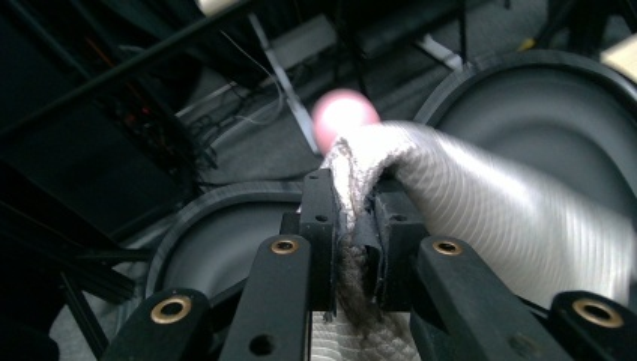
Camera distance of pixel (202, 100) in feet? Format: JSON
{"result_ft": 6.7}

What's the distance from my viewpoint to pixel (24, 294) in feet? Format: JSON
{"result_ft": 3.7}

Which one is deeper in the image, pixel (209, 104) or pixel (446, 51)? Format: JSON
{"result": "pixel (209, 104)"}

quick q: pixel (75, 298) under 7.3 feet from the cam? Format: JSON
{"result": true}

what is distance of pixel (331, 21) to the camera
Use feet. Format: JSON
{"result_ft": 4.9}

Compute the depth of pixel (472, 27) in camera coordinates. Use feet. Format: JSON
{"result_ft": 5.4}

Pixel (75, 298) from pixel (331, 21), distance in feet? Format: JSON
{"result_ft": 4.9}

